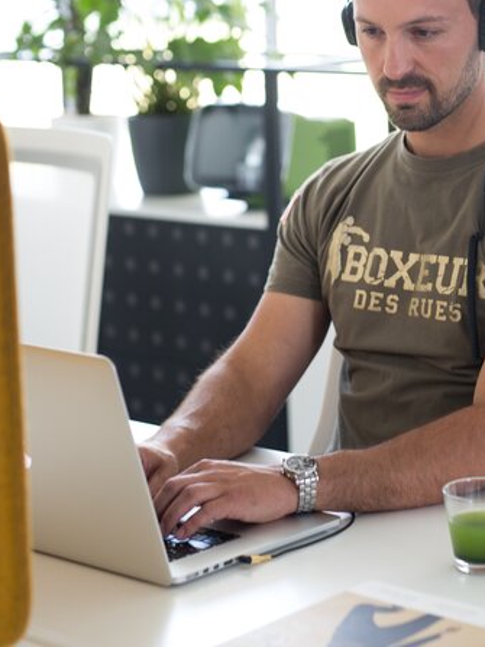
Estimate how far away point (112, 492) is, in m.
1.29
